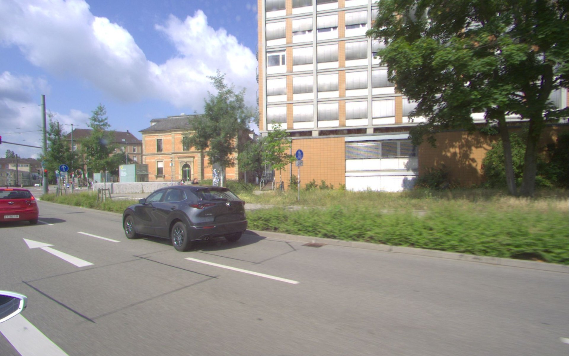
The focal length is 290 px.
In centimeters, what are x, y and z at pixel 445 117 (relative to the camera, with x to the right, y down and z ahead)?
(661, -262, 1198)

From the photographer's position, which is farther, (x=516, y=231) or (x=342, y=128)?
(x=342, y=128)

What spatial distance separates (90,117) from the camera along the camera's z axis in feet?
59.0

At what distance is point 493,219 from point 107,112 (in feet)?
68.2

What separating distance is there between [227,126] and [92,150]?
13378 mm

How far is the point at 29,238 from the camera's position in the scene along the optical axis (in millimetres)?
8229

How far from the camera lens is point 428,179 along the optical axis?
2207 cm

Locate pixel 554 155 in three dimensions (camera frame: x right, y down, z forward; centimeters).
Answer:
(1940, -192, 2091)

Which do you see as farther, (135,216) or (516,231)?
(135,216)

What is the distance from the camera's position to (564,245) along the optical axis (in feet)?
17.4

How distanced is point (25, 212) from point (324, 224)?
37.3ft

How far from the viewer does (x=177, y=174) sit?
54841 mm

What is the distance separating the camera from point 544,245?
538cm

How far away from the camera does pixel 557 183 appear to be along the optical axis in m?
18.8

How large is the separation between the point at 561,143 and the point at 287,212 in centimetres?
2226

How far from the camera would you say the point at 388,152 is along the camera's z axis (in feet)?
88.4

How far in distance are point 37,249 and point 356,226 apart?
7.75m

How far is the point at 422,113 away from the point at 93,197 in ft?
70.4

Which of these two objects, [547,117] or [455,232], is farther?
[547,117]

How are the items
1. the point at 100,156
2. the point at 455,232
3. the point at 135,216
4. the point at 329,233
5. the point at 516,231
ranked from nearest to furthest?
the point at 516,231, the point at 455,232, the point at 329,233, the point at 135,216, the point at 100,156

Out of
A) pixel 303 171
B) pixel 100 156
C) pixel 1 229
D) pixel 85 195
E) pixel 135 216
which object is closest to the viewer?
pixel 135 216

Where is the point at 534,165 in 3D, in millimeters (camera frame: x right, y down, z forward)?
(11023, -779, 12863)

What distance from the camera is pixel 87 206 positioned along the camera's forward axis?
1853 cm
